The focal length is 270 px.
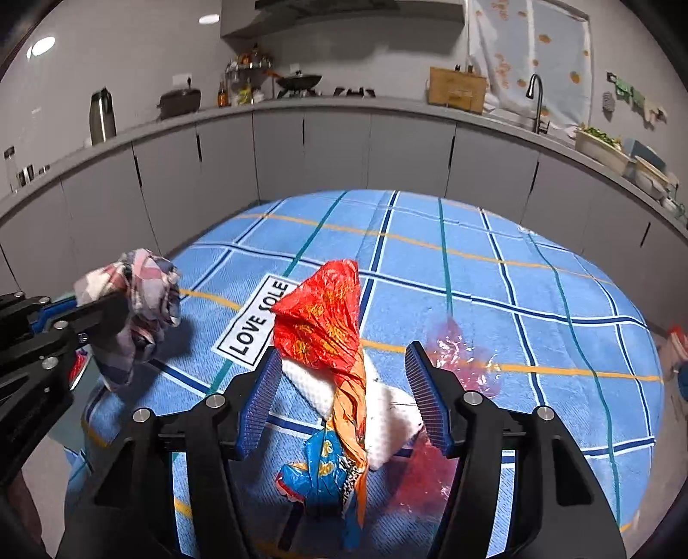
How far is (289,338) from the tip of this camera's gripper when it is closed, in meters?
0.05

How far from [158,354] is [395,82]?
194.5 cm

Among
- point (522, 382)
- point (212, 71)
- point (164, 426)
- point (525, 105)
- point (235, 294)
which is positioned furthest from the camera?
point (212, 71)

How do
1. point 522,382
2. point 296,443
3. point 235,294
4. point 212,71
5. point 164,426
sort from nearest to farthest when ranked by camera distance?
point 164,426, point 296,443, point 522,382, point 235,294, point 212,71

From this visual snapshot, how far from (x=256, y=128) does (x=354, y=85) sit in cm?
76.4

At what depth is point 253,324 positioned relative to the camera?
0.20 metres

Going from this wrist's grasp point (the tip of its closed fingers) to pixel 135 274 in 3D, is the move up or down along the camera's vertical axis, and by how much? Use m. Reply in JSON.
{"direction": "up", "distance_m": 0.041}

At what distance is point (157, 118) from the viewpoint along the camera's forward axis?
4.070 ft

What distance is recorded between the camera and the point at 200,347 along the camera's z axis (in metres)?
0.18

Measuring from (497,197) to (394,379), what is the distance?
50.07 inches

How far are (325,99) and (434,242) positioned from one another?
1274mm

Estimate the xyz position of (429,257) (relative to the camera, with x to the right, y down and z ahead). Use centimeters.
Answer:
(10.0, -2.8, 28.8)

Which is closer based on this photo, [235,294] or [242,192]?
[235,294]

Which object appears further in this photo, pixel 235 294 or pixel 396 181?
pixel 396 181

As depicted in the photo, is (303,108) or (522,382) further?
(303,108)

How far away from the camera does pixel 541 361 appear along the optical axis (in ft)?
0.57

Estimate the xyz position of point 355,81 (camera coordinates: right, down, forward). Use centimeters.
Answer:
(10.6, -143.5, 149.8)

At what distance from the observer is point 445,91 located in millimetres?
1229

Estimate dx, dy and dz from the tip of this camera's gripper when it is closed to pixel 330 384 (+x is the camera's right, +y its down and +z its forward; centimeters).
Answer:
(-0.7, 2.4, 2.2)

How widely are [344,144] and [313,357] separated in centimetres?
140.0

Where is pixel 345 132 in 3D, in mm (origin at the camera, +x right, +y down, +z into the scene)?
(26, -799, 1263)

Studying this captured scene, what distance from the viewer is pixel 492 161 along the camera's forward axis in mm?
1010

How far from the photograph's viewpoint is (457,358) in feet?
0.49

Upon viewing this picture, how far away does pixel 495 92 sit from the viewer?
3.776 ft

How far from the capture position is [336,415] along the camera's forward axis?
12.0 centimetres

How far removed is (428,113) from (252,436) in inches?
52.50

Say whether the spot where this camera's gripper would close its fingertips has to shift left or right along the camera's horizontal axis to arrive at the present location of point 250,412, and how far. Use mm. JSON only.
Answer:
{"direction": "left", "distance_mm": 30}
